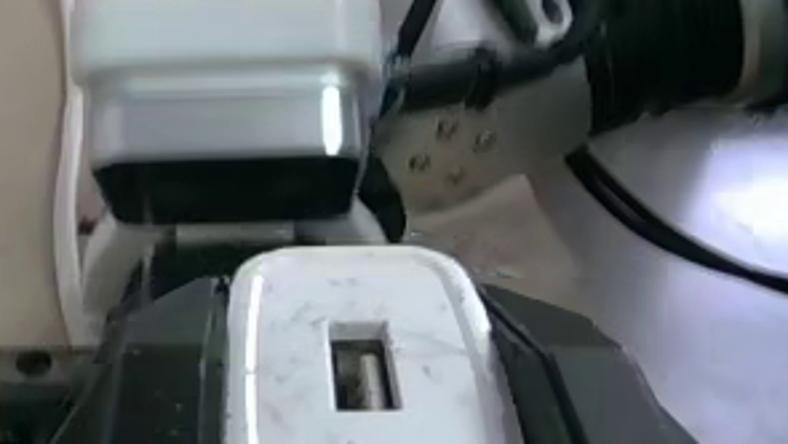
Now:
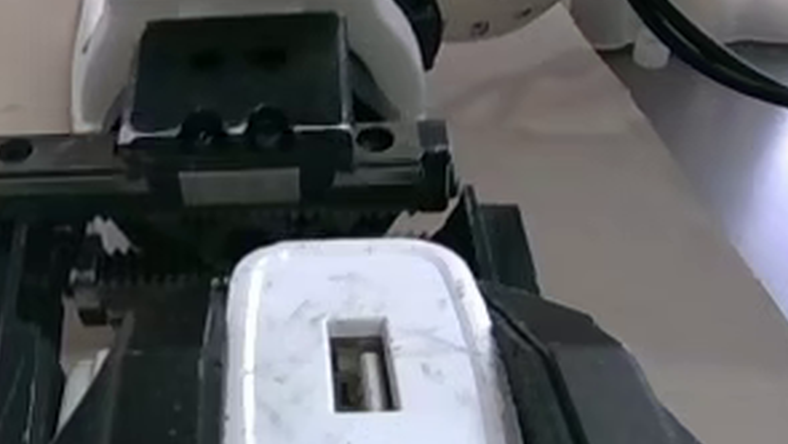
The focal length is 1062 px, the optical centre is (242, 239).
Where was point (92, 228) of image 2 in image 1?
hidden
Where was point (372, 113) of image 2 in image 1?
hidden
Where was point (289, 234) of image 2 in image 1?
hidden
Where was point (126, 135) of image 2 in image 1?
hidden
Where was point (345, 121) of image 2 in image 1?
hidden
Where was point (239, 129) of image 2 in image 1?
hidden
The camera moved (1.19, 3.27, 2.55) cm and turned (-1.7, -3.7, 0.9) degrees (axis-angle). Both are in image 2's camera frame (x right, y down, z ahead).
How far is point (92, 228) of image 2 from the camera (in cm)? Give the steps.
Same point in image 1: hidden, so can't triangulate
Depth by eye ≈ 18.5 cm
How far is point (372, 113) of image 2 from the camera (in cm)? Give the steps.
Same point in image 1: hidden, so can't triangulate
Depth by eye ≈ 18.8 cm
